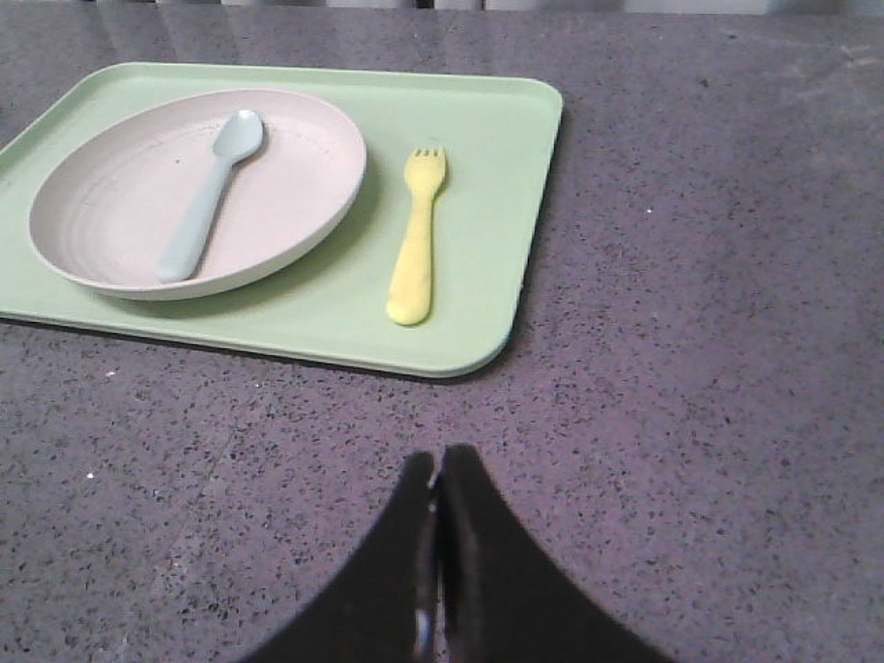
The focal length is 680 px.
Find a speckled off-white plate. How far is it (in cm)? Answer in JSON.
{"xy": [108, 207], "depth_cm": 42.8}
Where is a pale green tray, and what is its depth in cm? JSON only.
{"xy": [318, 311], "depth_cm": 35.8}
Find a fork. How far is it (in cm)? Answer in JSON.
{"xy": [409, 296], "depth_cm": 35.1}
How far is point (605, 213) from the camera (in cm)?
39.5
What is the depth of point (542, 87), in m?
0.474
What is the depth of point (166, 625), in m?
0.257
